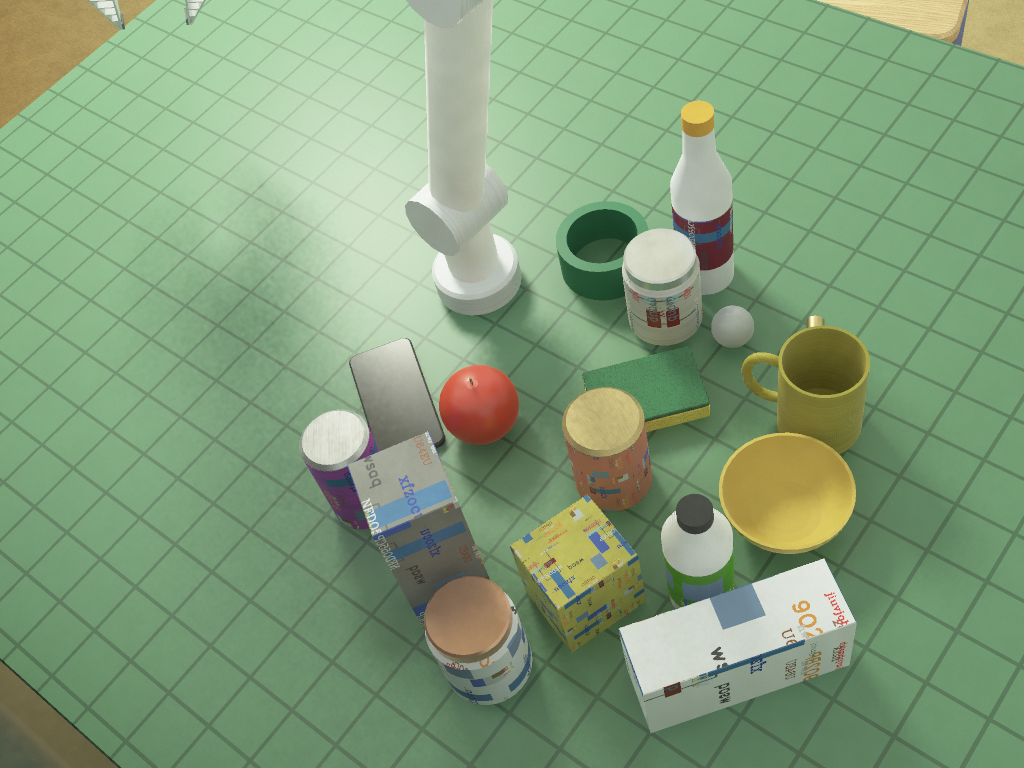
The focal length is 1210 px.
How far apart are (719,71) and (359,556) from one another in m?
0.740

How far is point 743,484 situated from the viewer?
3.696ft

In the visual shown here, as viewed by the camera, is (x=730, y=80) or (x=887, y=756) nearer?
(x=887, y=756)

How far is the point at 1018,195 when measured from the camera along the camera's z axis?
1285 millimetres

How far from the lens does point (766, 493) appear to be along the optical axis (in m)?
1.130

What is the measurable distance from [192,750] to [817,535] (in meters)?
0.594

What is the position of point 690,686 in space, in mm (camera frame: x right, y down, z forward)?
(142, 241, 964)

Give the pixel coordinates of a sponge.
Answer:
(658,386)

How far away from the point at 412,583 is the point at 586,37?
0.826 meters

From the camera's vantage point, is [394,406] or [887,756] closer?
[887,756]

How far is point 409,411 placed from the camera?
1.245m

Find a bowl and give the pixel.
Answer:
(787, 492)

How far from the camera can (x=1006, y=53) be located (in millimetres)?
2621

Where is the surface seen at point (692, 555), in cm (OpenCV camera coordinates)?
(14.7, 14.0, 98.5)

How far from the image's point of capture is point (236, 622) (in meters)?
1.148

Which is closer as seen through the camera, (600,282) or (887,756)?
(887,756)

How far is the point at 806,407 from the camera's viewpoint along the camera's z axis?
3.559 feet

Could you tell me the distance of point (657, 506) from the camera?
1.145 m

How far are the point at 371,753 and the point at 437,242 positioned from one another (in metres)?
0.503
